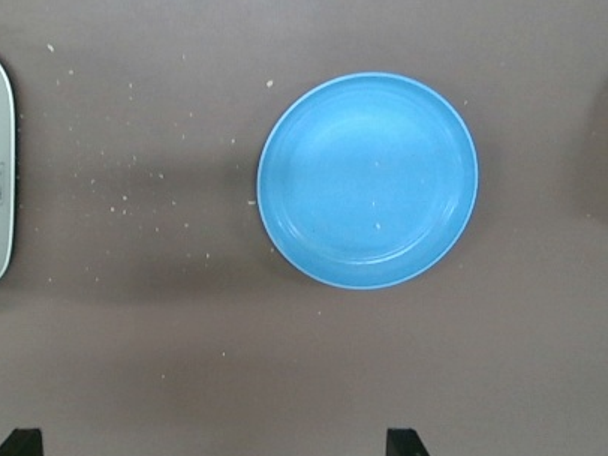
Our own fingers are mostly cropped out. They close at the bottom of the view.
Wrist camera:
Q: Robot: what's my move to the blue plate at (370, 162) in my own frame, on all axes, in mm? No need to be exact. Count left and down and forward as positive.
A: [-117, -83, 379]
